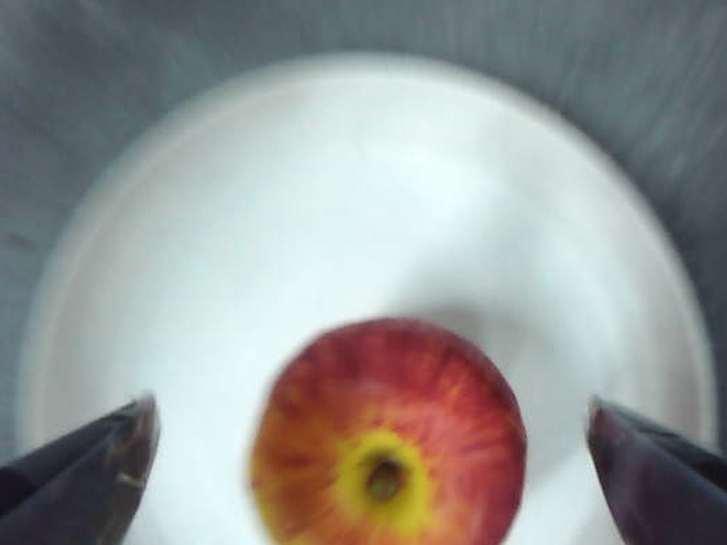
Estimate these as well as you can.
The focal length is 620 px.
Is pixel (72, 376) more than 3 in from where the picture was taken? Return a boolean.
True
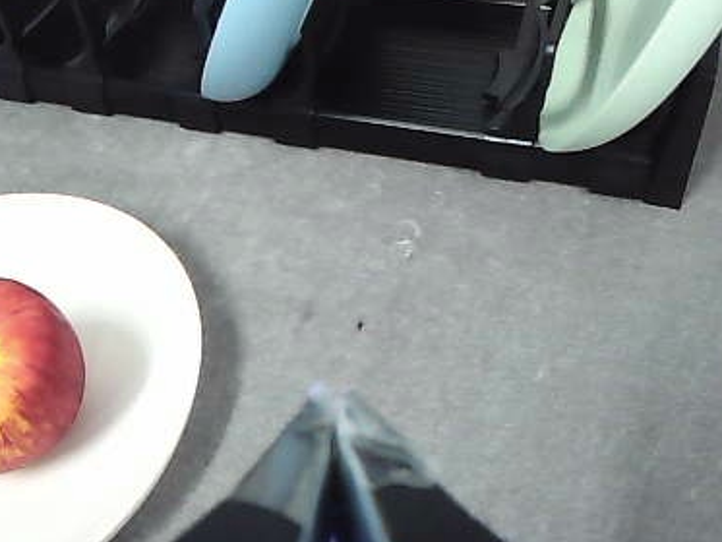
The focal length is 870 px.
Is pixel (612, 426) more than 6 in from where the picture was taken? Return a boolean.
True
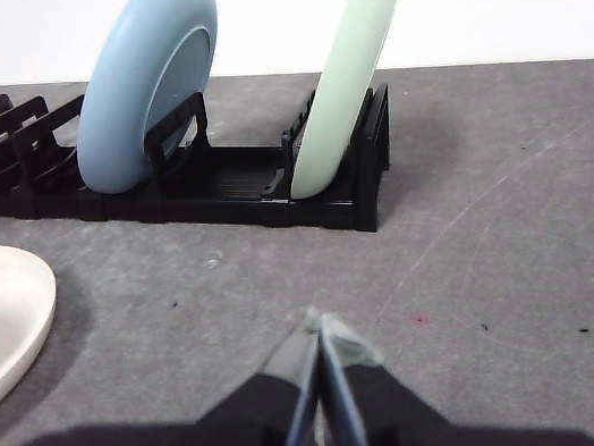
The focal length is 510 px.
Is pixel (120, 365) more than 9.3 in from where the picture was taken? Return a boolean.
True
